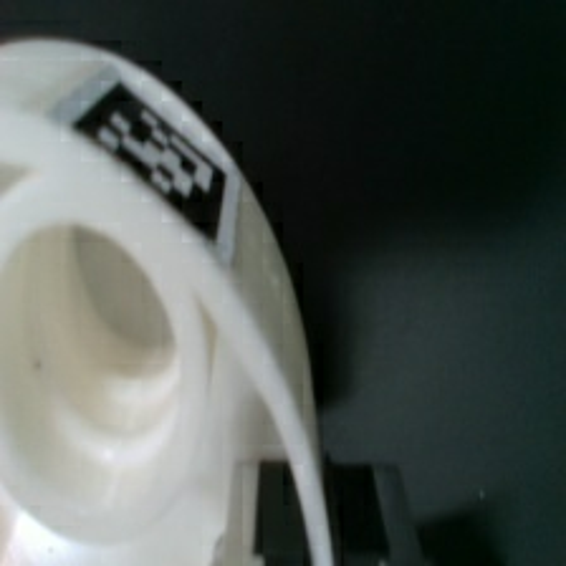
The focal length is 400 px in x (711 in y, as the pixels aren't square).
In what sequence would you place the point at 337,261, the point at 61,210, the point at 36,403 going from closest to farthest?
the point at 61,210, the point at 36,403, the point at 337,261

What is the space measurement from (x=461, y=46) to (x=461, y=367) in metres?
0.042

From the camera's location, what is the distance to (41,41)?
0.071 m

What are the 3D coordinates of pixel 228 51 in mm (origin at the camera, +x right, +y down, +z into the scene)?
(-11, -24, 76)

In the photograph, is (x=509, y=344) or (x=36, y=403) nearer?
(x=36, y=403)

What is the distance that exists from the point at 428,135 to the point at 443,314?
0.024 m

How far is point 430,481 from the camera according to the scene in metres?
0.103

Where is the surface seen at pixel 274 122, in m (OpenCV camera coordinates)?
(-0.003, -0.017, 0.079)

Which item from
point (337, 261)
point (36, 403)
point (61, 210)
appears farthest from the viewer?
point (337, 261)

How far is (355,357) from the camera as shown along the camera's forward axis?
9.3 cm

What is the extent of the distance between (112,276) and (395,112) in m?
0.056

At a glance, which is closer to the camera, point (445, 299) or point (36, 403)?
point (36, 403)

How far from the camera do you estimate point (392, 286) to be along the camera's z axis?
9.0cm

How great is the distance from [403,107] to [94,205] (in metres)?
0.060

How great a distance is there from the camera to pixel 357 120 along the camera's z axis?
0.264 feet

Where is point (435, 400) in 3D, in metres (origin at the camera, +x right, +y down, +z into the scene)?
(0.036, 0.017, 0.098)

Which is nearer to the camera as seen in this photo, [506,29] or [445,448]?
[506,29]

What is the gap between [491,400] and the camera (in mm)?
99

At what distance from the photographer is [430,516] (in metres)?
0.106

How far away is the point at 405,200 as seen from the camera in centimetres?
8.5

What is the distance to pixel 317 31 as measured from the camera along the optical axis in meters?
0.076

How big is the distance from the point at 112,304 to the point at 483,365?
0.083 metres
